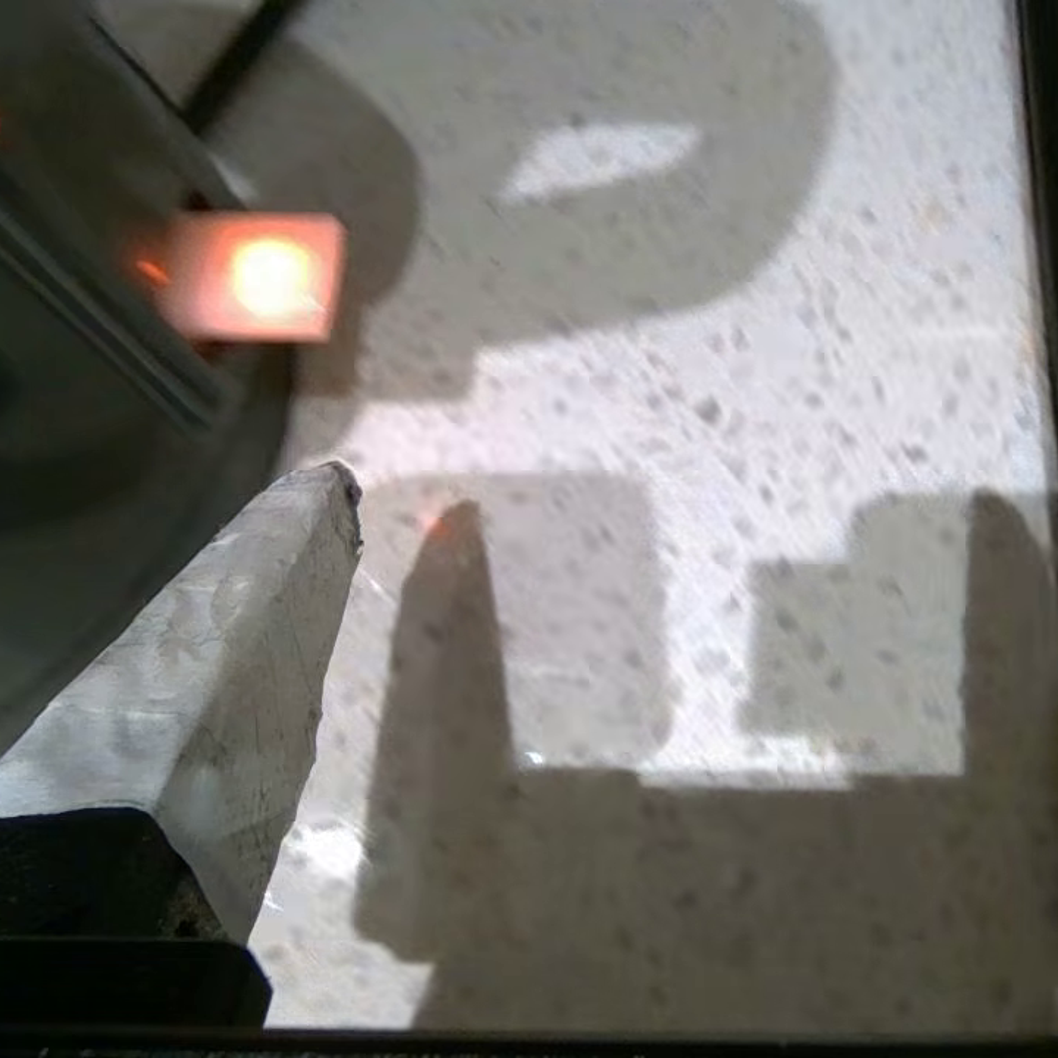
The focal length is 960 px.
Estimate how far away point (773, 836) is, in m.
0.130
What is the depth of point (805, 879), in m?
0.128
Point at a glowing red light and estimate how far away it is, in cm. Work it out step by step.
Pixel: (260, 278)
Endpoints: (164, 274), (340, 279)
Span in the image = sqrt((340 - 164)^2 + (279 - 274)^2) = 176 px
True span ≈ 2.3 cm
Depth = focal length * true span / span in the image = 960 * 2.3 / 176 = 12.5 cm
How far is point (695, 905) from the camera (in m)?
0.127
